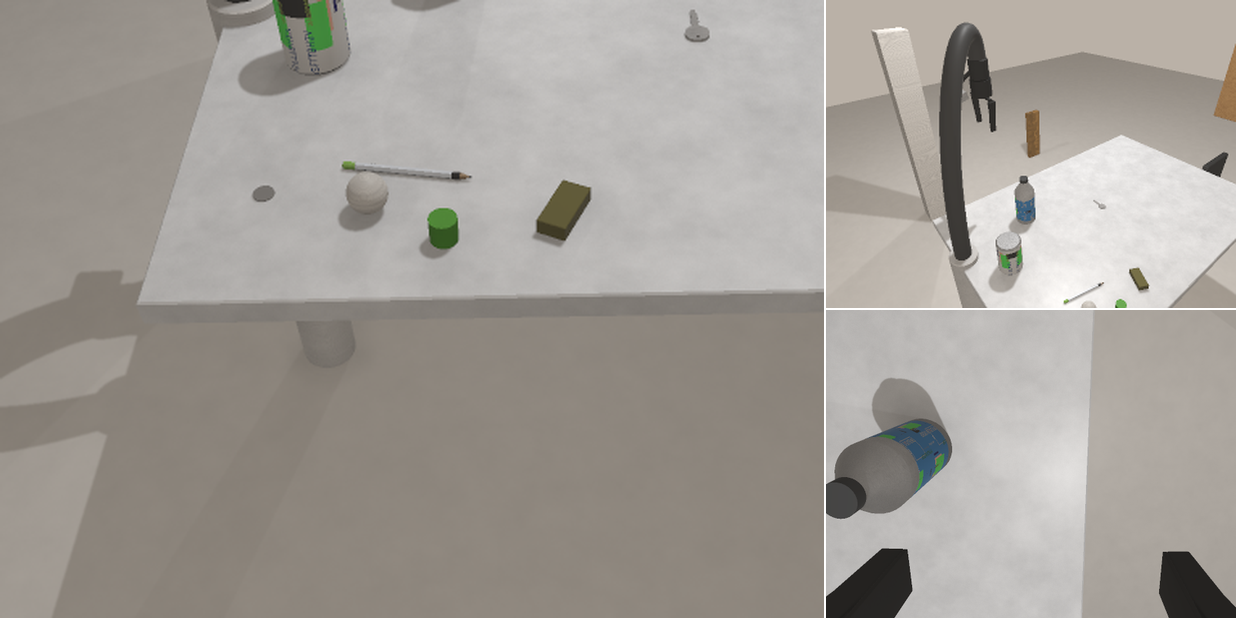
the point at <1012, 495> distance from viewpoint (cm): 46.9
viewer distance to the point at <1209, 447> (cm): 108.7
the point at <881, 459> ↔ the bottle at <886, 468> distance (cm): 1.0
